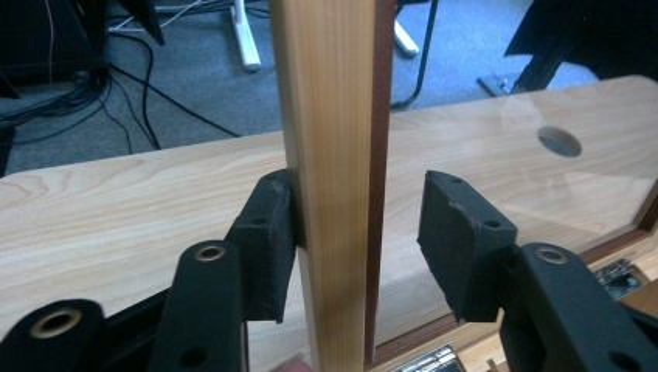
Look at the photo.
**What is the depth separation between the spot at pixel (177, 355) and the spot at pixel (222, 192), the farther of the two? Reply in plain English.**
Estimated 9.5 inches.

**What is the depth separation between the spot at pixel (393, 220) and the spot at pixel (39, 103), the farther of the two? Reply in plain English.**
Estimated 32.0 inches.

**What is the depth separation between the spot at pixel (427, 160) and the spot at pixel (95, 126), the farther of the two? Reply in plain English.**
Estimated 30.4 inches.

**Guess how far the spot at pixel (160, 287) is from the lens. Reply in plain English.**
About 9.3 inches.

